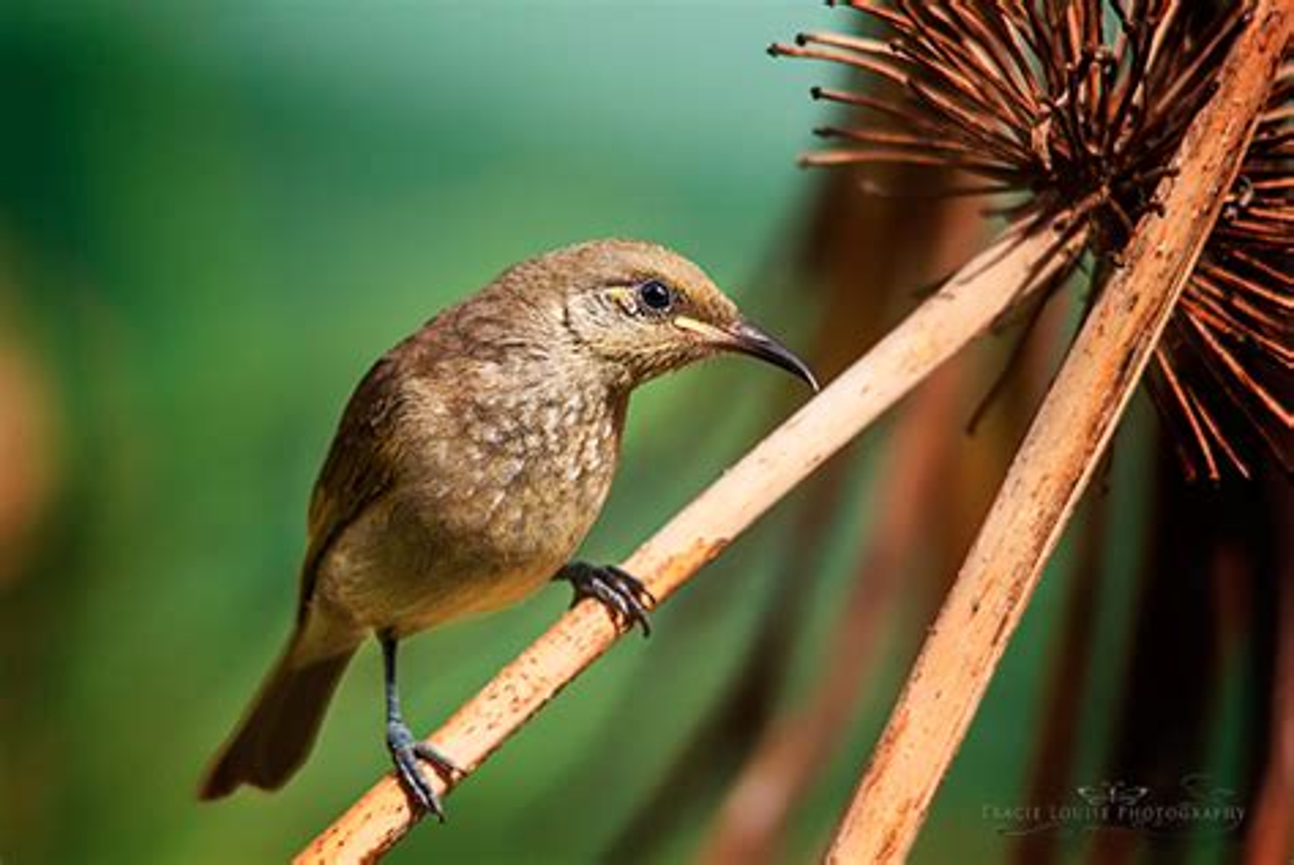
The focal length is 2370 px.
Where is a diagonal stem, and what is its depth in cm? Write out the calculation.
Position in the image: (719, 514)
Edges: (298, 858), (1079, 230)
Apparent span = sqrt((1079 - 298)**2 + (858 - 230)**2) = 1002 px
Real span ~ 12.5 cm
Distance = focal length * real span / apparent span = 2370 * 12.5 / 1002 = 29.6 cm
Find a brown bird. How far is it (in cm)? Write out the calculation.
Position in the image: (479, 476)
Edges: (206, 798), (670, 252)
Apparent span = sqrt((670 - 206)**2 + (798 - 252)**2) = 717 px
Real span ~ 10.5 cm
Distance = focal length * real span / apparent span = 2370 * 10.5 / 717 = 34.7 cm
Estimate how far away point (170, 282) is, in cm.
44.1
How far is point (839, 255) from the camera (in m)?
0.380
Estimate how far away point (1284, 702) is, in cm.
33.6
